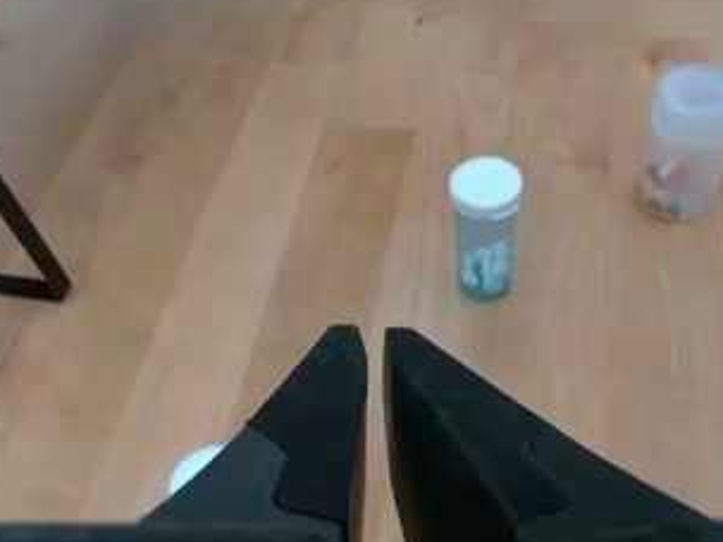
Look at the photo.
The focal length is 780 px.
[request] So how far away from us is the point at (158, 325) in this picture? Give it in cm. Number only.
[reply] 33.8
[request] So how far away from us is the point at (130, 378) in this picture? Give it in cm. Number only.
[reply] 32.3
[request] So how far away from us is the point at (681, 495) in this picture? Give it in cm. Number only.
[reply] 27.3
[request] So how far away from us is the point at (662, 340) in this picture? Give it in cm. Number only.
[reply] 30.9
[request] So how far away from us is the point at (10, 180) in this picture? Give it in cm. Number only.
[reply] 40.9
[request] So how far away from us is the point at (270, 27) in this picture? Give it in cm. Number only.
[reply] 46.6
